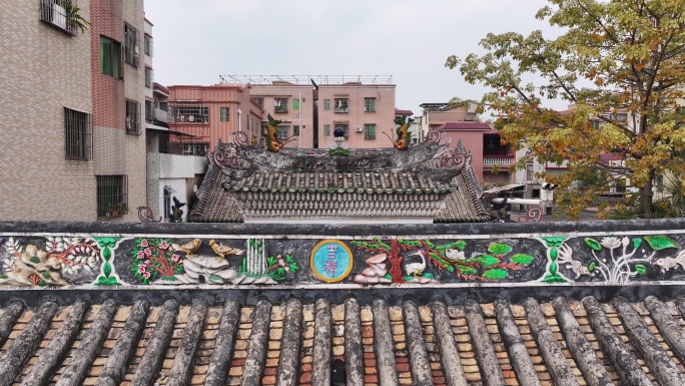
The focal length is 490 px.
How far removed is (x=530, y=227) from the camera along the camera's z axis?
14.7 feet

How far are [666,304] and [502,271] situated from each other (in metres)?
1.47

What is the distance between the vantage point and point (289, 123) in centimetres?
4566

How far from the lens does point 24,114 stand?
41.4 feet

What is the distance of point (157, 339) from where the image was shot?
392cm

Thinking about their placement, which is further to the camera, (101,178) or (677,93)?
(101,178)

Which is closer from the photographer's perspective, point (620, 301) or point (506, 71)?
point (620, 301)

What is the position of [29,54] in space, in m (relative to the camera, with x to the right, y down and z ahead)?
(-8.15, -3.60, 12.69)

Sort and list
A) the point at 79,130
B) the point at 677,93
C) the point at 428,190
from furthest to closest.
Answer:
the point at 79,130 > the point at 677,93 > the point at 428,190

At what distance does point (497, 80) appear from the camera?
13.5 m

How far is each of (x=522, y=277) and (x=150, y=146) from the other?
873 inches

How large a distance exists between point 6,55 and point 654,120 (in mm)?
16023

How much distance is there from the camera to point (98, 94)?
52.9 ft

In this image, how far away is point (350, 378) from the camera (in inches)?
141

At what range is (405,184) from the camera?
1066cm

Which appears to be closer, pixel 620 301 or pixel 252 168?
pixel 620 301

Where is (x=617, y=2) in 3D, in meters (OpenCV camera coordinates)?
(6.29, -4.35, 11.14)

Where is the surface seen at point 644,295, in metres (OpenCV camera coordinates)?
(2.76, 0.93, 4.45)

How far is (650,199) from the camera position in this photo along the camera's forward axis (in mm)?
12102

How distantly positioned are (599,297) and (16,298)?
529cm

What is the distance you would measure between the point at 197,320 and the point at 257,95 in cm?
4302

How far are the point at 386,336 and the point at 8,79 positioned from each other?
40.8 ft

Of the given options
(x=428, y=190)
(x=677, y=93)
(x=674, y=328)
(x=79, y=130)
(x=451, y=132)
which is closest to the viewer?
(x=674, y=328)
